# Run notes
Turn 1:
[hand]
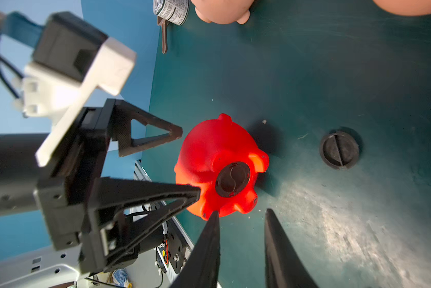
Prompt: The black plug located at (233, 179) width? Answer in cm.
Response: 4.3 centimetres

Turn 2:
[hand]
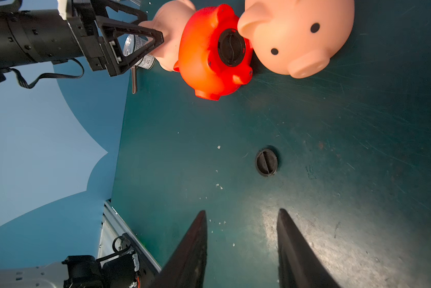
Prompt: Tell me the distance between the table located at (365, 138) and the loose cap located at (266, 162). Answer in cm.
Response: 11.6 centimetres

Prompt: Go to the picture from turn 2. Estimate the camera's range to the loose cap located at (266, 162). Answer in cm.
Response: 24.2 centimetres

